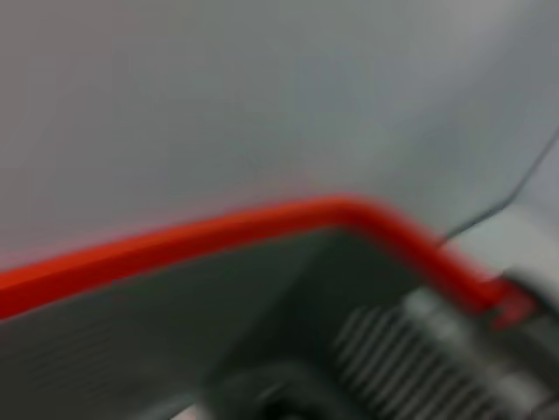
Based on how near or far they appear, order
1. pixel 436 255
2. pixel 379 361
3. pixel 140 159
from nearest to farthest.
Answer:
1. pixel 140 159
2. pixel 436 255
3. pixel 379 361

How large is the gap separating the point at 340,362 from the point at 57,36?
13.48 inches

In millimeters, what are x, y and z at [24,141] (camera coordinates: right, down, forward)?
(-91, -26, 197)

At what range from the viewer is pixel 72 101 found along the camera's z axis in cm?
19.8

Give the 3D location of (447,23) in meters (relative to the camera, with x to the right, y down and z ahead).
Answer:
(0.106, -0.116, 0.327)

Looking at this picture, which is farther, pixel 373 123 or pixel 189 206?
pixel 373 123

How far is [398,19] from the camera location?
292mm

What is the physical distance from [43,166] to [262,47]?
0.107 m

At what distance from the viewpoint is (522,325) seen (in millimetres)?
326

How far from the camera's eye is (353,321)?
0.420 metres

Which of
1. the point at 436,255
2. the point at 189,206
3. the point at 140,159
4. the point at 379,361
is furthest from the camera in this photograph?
the point at 379,361

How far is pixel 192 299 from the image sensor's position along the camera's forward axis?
32.6cm

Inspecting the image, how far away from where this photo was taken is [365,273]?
392 mm

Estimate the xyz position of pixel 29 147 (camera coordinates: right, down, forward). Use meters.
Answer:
(-0.091, -0.024, 0.200)

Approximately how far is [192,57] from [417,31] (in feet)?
0.506

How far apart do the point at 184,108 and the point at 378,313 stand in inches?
9.47

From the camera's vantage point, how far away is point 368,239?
0.378 metres

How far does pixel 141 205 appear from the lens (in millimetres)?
262

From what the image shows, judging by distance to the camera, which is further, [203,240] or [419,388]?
[419,388]

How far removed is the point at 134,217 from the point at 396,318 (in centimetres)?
22.0

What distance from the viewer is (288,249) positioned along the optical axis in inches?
13.88

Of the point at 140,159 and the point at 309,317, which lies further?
the point at 309,317

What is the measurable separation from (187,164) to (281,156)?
0.068 meters
